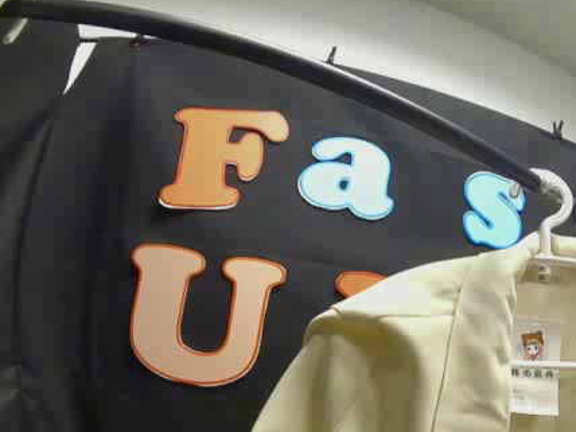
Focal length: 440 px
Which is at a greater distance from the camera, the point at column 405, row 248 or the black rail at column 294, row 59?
the point at column 405, row 248
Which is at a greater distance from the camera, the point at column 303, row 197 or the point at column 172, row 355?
the point at column 303, row 197
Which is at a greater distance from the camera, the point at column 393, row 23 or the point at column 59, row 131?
the point at column 393, row 23
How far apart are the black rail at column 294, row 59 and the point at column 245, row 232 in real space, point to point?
72.6cm
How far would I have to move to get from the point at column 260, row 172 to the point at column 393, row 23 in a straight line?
117.7cm
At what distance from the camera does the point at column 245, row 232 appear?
95.0cm
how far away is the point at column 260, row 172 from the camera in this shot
100.5cm
